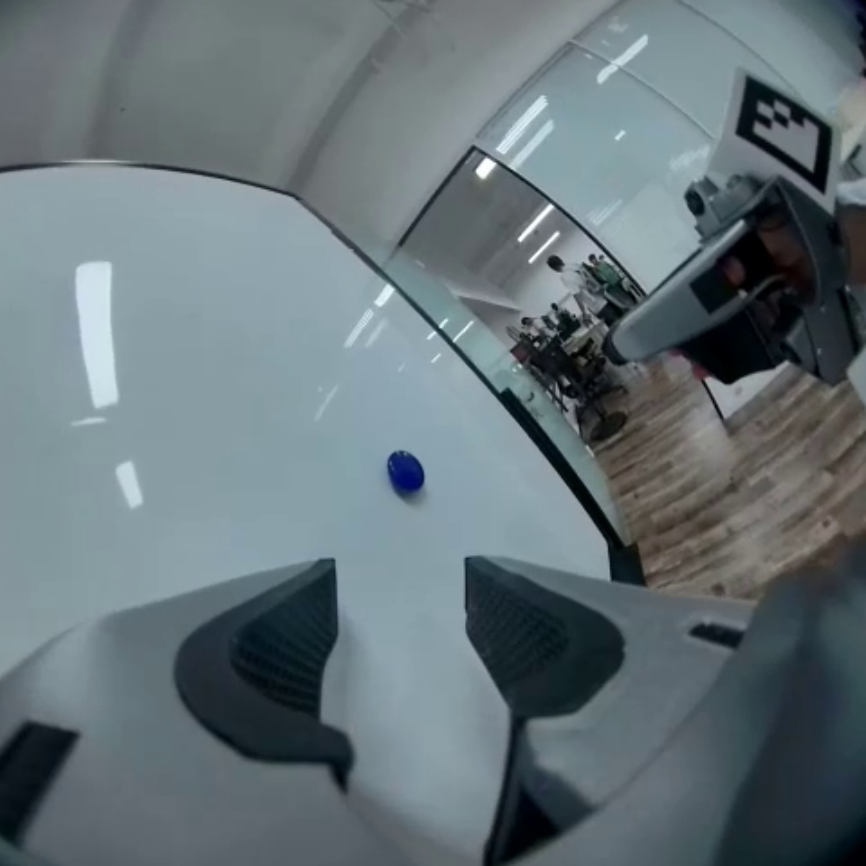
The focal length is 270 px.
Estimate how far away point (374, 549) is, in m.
0.143
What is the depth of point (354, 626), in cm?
11.2
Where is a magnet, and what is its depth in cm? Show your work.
Location: (405, 471)
Edge pixels: (397, 452), (414, 496)
Apparent size = sqrt((414 - 397)^2 + (496 - 452)^2) = 47 px
Actual size: about 3.2 cm
Depth = focal length * actual size / apparent size = 270 * 3.2 / 47 = 18.4 cm
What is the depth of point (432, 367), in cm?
32.1
